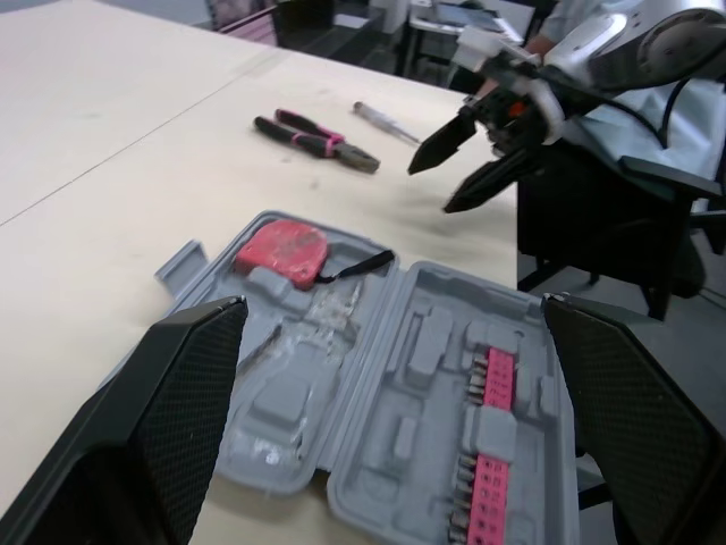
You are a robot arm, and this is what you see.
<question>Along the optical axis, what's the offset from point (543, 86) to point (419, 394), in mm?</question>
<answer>approximately -73 millimeters</answer>
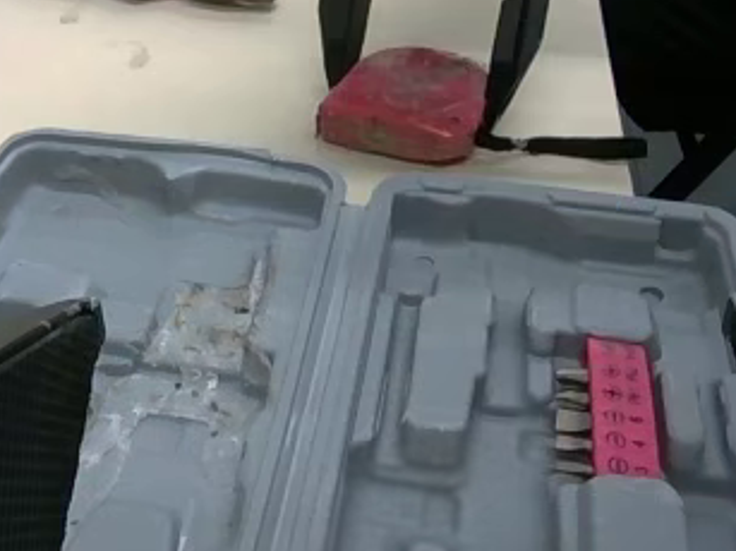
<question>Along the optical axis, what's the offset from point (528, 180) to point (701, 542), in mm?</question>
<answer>approximately -121 millimeters</answer>
